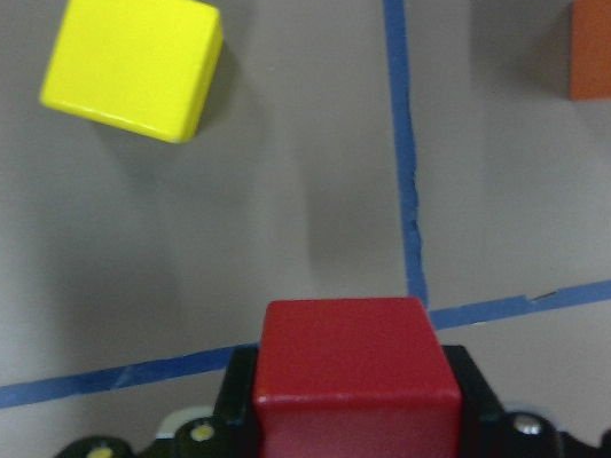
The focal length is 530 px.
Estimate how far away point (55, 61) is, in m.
0.18
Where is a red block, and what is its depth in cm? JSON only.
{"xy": [354, 383], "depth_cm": 11.8}
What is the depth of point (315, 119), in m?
0.24
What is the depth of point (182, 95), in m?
0.19
